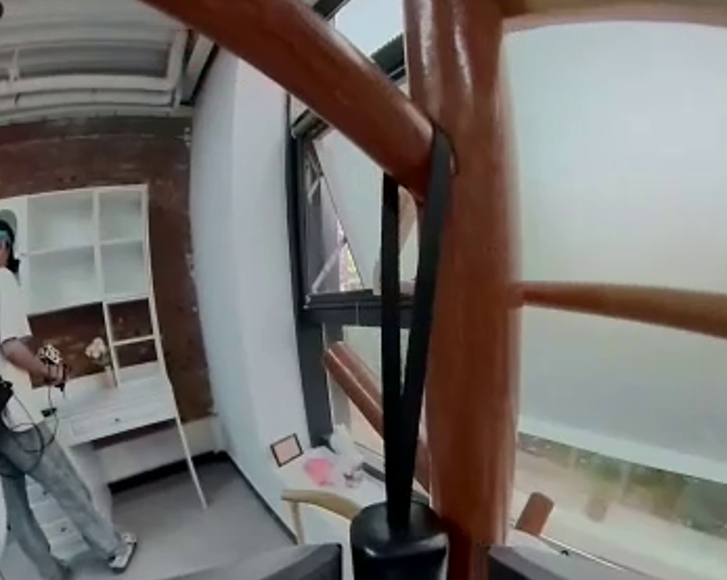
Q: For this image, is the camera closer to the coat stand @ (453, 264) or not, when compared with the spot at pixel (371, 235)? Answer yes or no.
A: yes
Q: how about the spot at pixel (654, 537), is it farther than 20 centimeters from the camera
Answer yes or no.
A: yes
